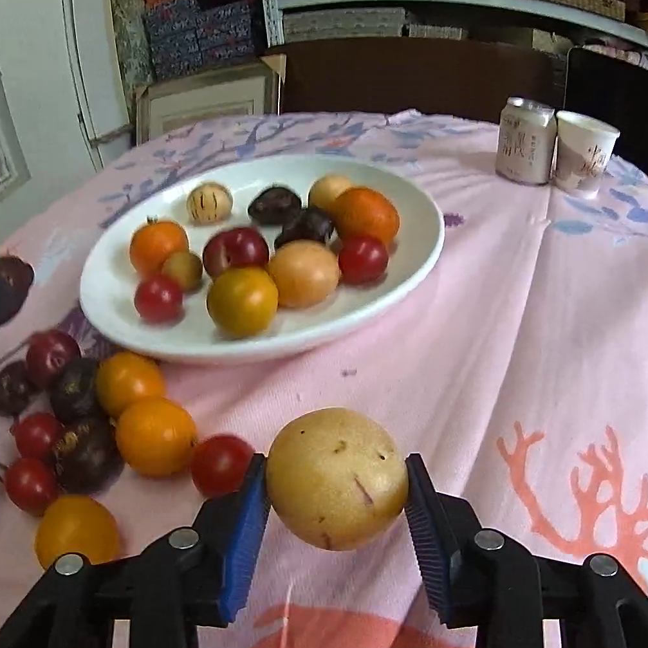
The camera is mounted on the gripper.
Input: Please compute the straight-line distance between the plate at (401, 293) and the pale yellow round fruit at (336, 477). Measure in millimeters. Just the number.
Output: 117
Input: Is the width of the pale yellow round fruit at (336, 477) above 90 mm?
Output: no
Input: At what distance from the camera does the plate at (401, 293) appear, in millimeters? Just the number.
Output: 194
